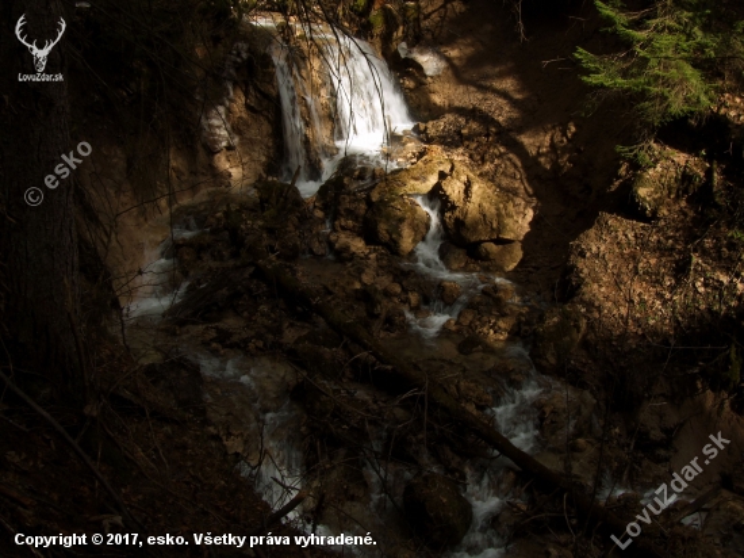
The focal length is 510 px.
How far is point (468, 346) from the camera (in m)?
6.57
